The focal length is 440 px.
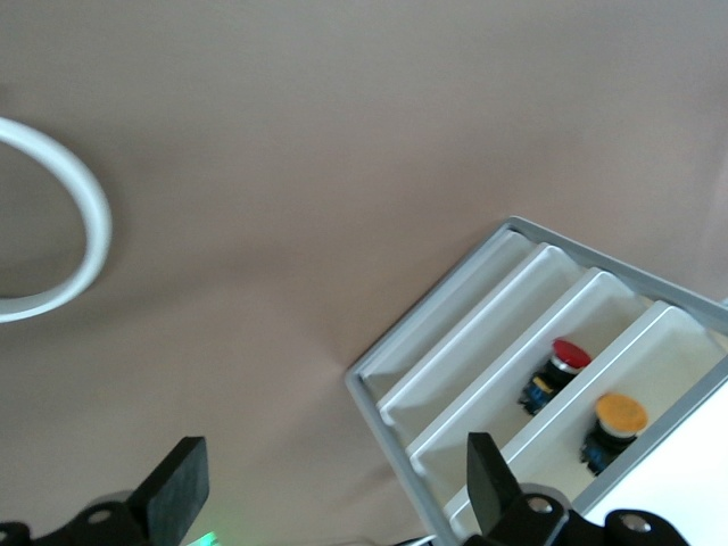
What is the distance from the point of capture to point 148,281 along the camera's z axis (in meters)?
0.408

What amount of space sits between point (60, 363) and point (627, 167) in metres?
0.689

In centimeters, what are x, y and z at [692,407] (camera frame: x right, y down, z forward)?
(23.1, 9.2, 31.0)

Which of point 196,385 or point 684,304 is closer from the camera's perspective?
point 684,304

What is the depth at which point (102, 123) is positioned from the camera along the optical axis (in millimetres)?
342

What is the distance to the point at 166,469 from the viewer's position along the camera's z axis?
0.126 metres

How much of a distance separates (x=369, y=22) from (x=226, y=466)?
0.513 metres

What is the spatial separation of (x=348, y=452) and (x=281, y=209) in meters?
0.364

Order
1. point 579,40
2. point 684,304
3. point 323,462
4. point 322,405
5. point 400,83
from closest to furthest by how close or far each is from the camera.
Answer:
point 684,304 → point 400,83 → point 579,40 → point 322,405 → point 323,462

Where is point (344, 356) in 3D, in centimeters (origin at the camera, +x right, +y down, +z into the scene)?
(-2.8, 9.5, 53.4)

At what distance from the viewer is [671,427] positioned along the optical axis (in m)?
0.311

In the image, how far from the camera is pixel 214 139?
1.238 ft

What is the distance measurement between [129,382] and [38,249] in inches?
6.15

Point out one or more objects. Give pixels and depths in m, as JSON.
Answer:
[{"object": "yellow-capped button", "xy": [618, 415], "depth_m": 0.351}, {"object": "white curved strip", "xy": [98, 232], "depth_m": 0.361}, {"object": "red-capped", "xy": [565, 358], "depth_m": 0.409}, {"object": "lowest drawer", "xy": [454, 307], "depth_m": 0.519}]

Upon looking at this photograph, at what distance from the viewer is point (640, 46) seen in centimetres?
50.0

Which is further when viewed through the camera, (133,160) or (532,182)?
(532,182)

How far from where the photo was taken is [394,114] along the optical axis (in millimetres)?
427

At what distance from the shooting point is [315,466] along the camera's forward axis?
0.599 metres
